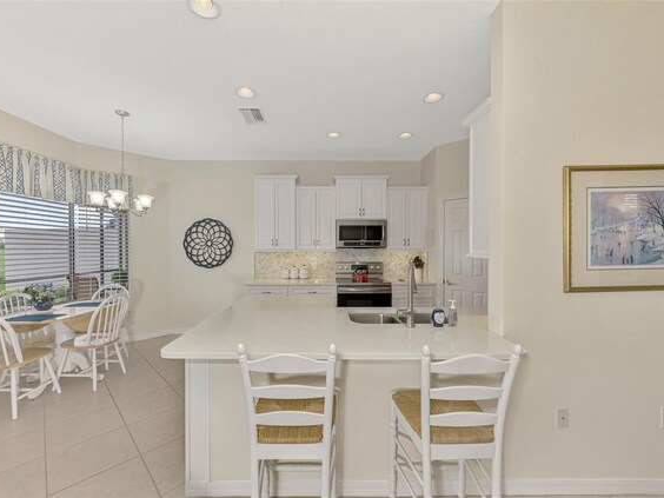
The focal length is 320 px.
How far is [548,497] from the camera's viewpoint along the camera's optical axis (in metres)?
1.87

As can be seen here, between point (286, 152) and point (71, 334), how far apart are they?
353 cm

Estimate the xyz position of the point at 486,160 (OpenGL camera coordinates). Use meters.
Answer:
(1.01, 0.58, -2.10)

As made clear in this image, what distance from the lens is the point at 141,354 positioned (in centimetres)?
421

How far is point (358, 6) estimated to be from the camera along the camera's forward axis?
1.90 meters

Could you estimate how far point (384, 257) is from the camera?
5210mm

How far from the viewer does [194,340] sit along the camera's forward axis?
1.70m

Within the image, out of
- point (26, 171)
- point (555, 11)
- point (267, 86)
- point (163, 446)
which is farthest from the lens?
point (26, 171)

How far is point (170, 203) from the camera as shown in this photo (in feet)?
16.7

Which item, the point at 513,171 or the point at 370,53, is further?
the point at 370,53

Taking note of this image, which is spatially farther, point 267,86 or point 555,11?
point 267,86

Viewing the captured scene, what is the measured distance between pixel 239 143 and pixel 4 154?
98.3 inches

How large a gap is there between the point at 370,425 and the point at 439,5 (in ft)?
8.31

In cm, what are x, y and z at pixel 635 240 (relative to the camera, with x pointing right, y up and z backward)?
(174, 5, -186)

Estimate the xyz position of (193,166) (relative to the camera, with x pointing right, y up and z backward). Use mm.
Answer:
(-2262, 1342, -5124)

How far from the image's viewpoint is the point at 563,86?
188 cm

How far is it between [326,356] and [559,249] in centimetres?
149

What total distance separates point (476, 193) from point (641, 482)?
196 centimetres

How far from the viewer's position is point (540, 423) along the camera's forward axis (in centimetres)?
188

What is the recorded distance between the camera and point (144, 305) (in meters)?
4.90

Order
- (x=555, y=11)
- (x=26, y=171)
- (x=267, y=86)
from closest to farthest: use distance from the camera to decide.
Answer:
(x=555, y=11), (x=267, y=86), (x=26, y=171)

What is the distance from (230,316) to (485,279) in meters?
3.23
